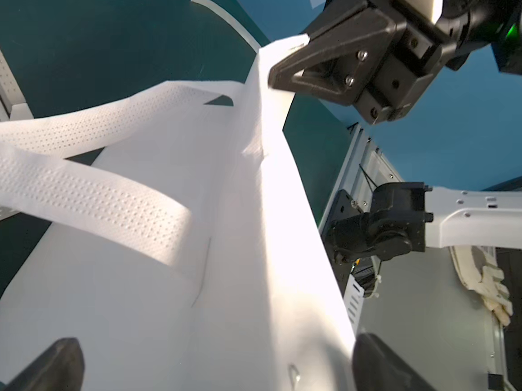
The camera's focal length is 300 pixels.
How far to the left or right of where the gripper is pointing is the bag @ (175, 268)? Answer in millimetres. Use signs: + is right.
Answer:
-19
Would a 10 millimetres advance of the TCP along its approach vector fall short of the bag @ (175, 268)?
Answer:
yes
